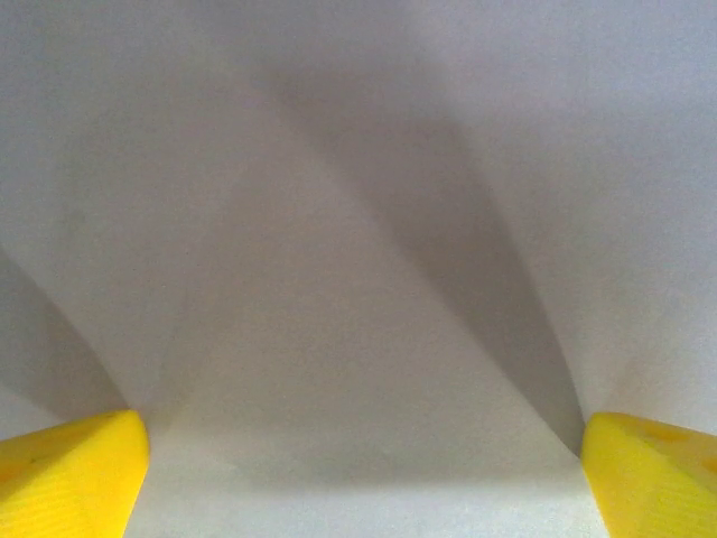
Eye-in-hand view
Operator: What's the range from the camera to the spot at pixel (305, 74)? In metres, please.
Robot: 0.083m
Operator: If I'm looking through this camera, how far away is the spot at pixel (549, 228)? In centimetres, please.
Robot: 8.7cm
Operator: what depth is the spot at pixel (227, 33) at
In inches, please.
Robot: 3.2in
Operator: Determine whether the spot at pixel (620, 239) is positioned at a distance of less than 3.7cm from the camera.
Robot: nope
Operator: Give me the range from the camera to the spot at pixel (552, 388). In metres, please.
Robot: 0.092m
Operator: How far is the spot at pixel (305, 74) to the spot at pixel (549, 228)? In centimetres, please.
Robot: 5.6cm
